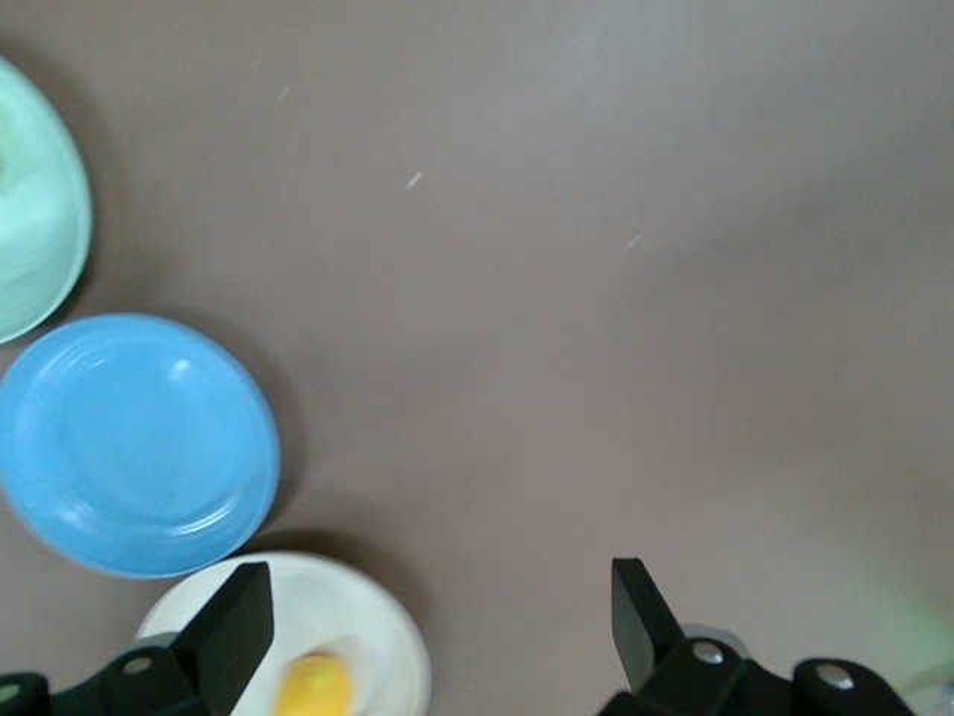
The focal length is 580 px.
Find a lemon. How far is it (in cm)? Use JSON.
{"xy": [316, 688], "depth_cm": 42.0}
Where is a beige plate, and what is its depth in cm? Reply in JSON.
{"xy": [380, 634], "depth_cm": 44.8}
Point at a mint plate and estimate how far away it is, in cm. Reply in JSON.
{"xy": [39, 224], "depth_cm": 38.2}
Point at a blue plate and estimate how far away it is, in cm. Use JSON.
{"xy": [137, 443], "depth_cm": 41.5}
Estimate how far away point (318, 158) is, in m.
0.389
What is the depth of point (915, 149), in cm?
39.8
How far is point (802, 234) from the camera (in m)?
0.410
